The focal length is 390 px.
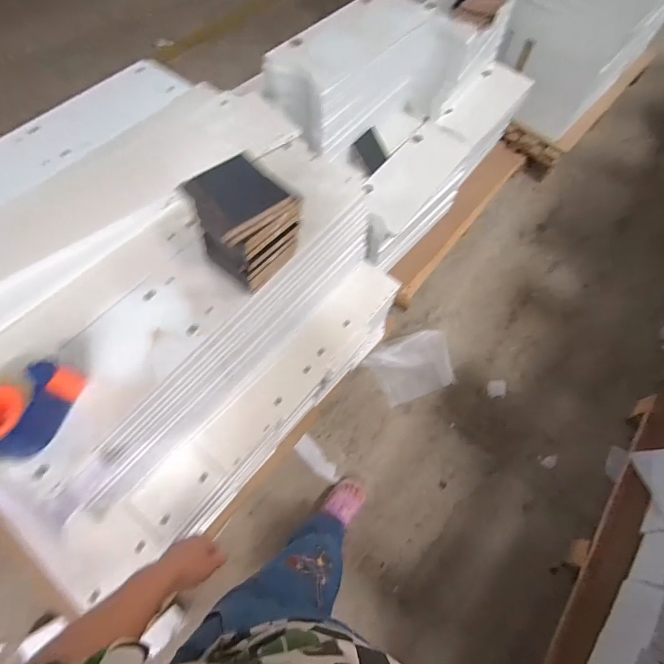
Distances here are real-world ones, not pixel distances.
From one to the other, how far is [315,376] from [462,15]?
1.23 m

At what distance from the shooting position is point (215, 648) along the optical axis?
377 mm

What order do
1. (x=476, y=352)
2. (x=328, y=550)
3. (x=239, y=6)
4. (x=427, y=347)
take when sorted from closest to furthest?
(x=328, y=550)
(x=427, y=347)
(x=476, y=352)
(x=239, y=6)

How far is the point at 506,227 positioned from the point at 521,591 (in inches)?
53.47

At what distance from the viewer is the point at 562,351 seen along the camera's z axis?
1583 millimetres

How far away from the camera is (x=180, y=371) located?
65.4 cm

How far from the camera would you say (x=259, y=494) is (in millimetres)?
1165

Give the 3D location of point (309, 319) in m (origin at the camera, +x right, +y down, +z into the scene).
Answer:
(-0.057, -0.031, 0.981)

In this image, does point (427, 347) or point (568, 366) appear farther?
point (568, 366)

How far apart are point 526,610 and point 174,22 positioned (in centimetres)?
298.0

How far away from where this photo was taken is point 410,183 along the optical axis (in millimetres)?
1356

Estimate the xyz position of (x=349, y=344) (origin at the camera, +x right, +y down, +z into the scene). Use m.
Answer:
(0.046, 0.032, 1.036)

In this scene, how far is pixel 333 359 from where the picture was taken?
1010 millimetres

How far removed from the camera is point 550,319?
160.7 cm

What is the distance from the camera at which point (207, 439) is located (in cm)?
87.0

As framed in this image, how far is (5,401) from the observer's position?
0.56 meters

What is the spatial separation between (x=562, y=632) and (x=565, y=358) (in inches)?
36.55

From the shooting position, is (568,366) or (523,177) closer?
(568,366)

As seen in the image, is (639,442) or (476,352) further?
(476,352)

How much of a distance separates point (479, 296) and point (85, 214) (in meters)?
1.38

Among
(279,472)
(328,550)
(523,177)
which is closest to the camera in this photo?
(328,550)

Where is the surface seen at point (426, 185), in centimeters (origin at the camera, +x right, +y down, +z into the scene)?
(32.7, -50.5, 135.6)

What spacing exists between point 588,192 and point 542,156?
277mm
